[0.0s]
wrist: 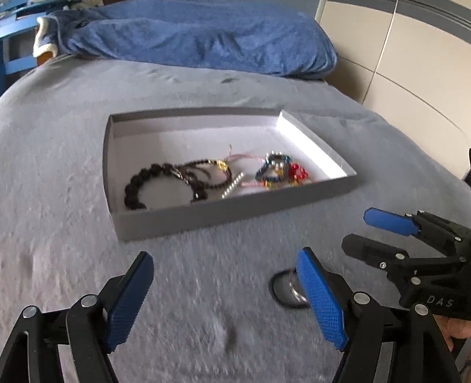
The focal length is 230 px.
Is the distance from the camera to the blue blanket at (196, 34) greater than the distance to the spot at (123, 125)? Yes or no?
Yes.
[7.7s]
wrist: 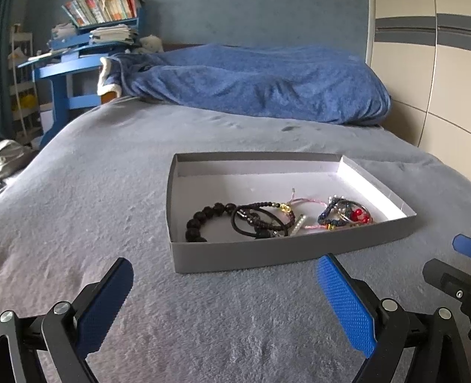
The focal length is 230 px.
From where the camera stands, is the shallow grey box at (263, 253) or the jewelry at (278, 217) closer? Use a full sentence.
Of the shallow grey box at (263, 253) and the jewelry at (278, 217), nearest the camera position is the shallow grey box.
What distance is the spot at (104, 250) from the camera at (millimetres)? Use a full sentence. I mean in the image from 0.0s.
The spot at (104, 250) is at a depth of 163 millimeters.
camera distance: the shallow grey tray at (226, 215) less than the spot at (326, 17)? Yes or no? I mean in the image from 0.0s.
Yes.
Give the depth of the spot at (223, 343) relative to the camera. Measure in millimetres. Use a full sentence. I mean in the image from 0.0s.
Seen from the camera, the spot at (223, 343) lies at a depth of 131 millimeters.
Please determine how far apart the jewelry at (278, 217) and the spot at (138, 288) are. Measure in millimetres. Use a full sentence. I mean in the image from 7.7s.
Measured in 3D, the distance from the jewelry at (278, 217) to the spot at (138, 288) is 169 millimeters.
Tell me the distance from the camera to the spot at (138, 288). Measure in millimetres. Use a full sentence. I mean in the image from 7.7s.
The distance between the camera and the spot at (138, 288) comes out to 160 millimeters.
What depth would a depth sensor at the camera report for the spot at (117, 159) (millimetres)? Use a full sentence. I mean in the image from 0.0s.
The distance between the camera and the spot at (117, 159) comes out to 254 millimeters.
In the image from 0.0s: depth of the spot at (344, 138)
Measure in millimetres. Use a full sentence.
In camera coordinates, the spot at (344, 138) has a depth of 473 millimeters.
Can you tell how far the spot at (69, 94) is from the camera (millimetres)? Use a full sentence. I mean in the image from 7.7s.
The spot at (69, 94) lies at roughly 1410 millimeters from the camera.
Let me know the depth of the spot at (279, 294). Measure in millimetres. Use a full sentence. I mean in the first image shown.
The camera is separated from the spot at (279, 294) by 168 millimeters.
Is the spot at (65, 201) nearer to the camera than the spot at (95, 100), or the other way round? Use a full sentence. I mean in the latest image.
Comparing the spot at (95, 100) with the spot at (65, 201), the nearer to the camera is the spot at (65, 201).
